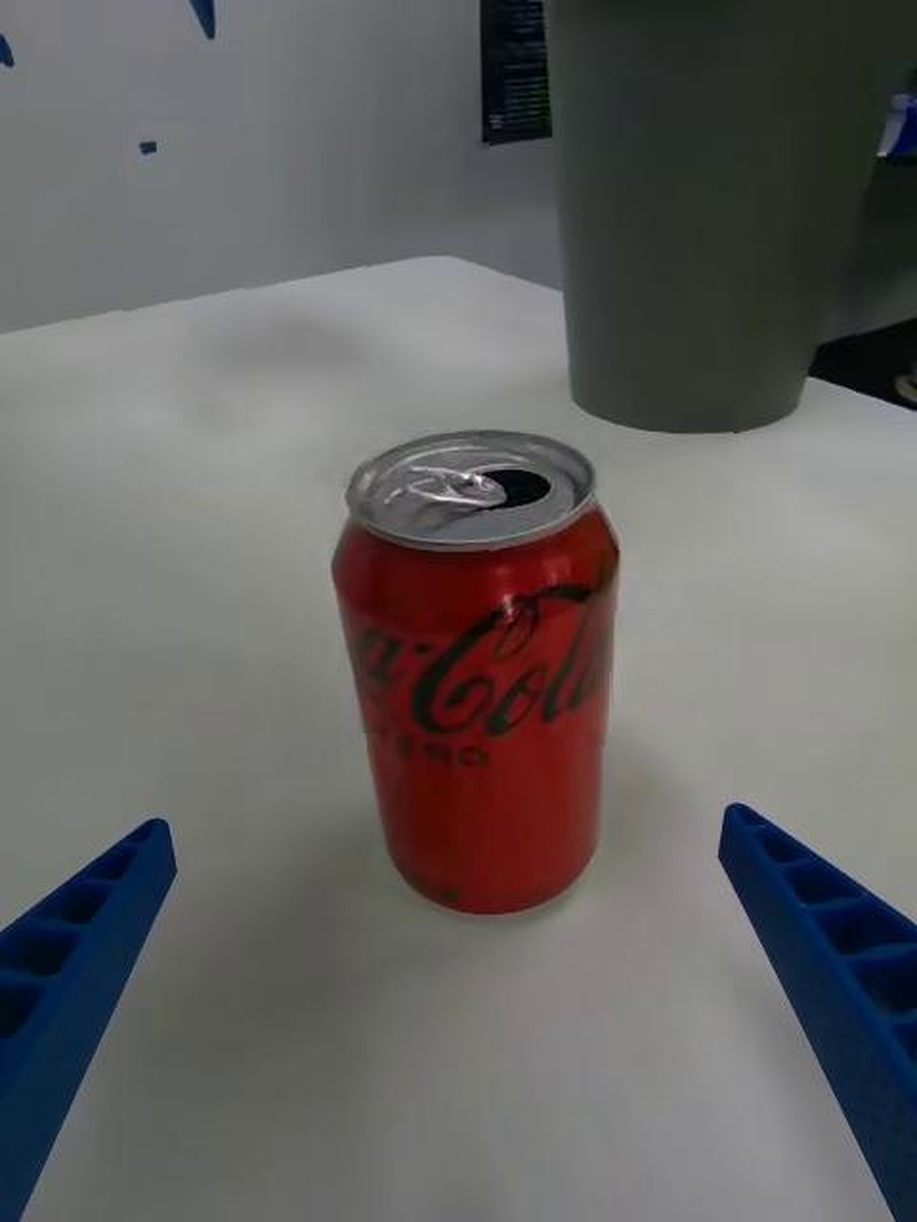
How big is the can along its longest side? (in meters) Just the number. -> 0.132
Width across the can, please. (in meters) Just the number. -> 0.061
What is the depth value of the can? (in meters) Just the number. -> 0.156
